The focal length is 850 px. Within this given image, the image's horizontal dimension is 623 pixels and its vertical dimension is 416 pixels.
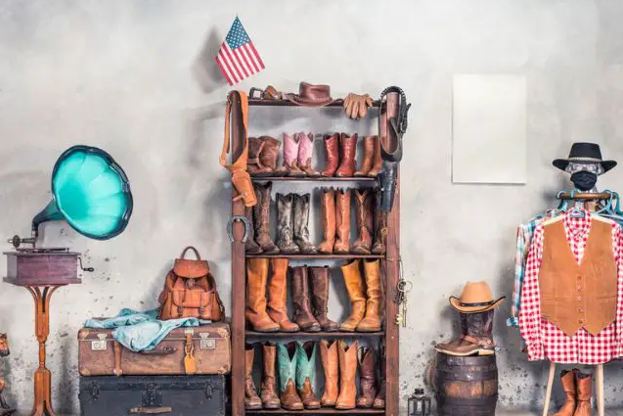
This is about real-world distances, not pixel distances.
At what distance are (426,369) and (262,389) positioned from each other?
1.11 m

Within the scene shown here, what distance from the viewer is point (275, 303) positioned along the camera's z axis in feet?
17.1

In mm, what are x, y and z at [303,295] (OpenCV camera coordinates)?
(-49, 545, 5285)

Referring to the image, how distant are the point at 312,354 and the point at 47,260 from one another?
1697 mm

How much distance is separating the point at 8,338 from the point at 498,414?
10.4 feet

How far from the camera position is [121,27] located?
5.45m

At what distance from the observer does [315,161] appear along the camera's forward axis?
217 inches

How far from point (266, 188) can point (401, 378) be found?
5.03 ft

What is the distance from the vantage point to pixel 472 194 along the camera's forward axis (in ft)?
18.3

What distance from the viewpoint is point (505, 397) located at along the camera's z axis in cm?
555

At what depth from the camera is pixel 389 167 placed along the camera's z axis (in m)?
4.97

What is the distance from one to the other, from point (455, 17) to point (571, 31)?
0.79 metres

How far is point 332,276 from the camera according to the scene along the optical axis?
5.51m

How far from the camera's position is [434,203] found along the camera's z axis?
5.56 metres

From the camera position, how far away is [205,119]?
547cm

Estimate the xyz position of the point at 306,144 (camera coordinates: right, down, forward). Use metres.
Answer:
(-0.03, -0.39, 5.24)

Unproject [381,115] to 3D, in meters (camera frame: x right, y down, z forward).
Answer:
(0.44, -0.59, 5.34)

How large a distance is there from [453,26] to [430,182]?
1.03m
